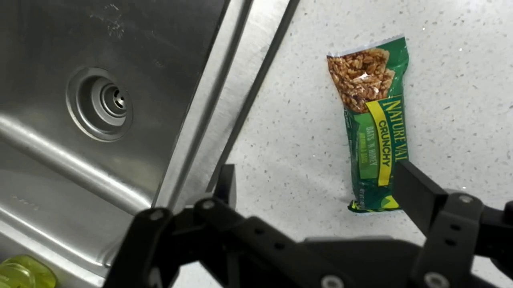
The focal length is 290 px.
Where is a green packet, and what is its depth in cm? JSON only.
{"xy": [367, 70], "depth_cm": 20.7}
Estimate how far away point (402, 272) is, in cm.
8.1
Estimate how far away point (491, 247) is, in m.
0.108
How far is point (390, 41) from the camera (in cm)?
20.2
